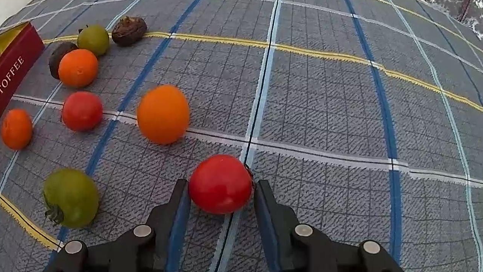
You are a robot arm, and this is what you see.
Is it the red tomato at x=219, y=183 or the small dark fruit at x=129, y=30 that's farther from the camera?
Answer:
small dark fruit
